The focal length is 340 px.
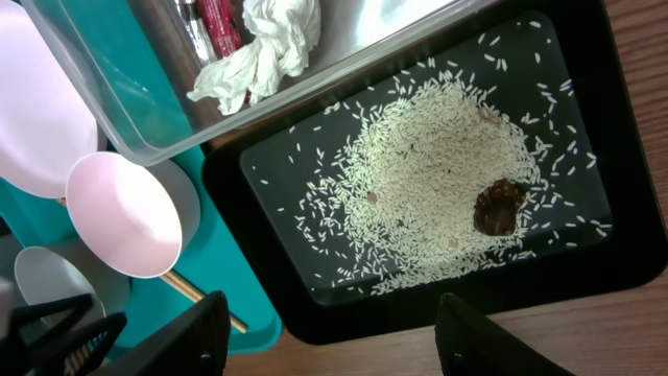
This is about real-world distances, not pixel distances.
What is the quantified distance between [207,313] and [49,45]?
191 millimetres

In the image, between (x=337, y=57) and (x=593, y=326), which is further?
(x=593, y=326)

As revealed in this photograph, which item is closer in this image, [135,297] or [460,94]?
[460,94]

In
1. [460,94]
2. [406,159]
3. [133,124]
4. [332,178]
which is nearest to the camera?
[133,124]

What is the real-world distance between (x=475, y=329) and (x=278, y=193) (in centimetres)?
23.8

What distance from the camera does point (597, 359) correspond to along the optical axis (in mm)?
269

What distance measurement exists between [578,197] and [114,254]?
39.1 cm

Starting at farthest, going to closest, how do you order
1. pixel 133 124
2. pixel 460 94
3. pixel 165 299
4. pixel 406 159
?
pixel 165 299 → pixel 406 159 → pixel 460 94 → pixel 133 124

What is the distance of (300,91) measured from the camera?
0.16 m

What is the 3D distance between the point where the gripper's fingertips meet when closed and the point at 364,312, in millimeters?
220

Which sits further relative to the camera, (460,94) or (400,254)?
(400,254)

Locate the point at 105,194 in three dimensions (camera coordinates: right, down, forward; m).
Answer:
(-0.216, 0.008, 0.322)

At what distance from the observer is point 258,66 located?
0.724 feet

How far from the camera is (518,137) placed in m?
0.23

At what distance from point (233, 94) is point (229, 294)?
218mm

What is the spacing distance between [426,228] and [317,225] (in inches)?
3.58

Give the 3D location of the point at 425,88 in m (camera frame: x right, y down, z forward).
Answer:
(0.065, -0.068, 0.233)

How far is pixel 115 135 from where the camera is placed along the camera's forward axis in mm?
192

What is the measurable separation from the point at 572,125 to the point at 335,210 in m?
0.18

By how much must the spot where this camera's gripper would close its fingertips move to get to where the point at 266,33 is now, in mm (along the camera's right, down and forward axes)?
(-39, -127, 109)

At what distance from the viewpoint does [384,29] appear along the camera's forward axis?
22.6cm

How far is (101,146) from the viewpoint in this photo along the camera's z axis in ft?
1.03

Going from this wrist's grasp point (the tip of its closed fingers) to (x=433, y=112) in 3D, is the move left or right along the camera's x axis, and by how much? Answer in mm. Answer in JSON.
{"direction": "right", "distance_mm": 72}

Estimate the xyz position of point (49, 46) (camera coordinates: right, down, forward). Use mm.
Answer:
(-152, -76, 181)

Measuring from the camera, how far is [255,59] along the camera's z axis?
0.718 feet

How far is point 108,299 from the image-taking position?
347 millimetres

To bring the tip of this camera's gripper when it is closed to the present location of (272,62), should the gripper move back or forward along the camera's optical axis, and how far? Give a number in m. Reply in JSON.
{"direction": "forward", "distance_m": 0.122}
